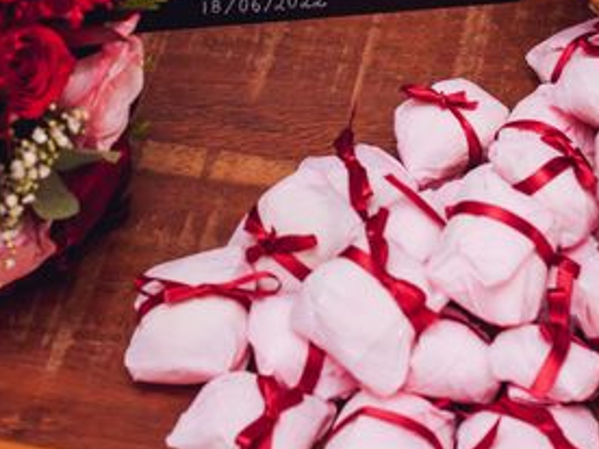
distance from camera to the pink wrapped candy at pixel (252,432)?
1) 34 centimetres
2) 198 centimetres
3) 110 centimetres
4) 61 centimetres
3

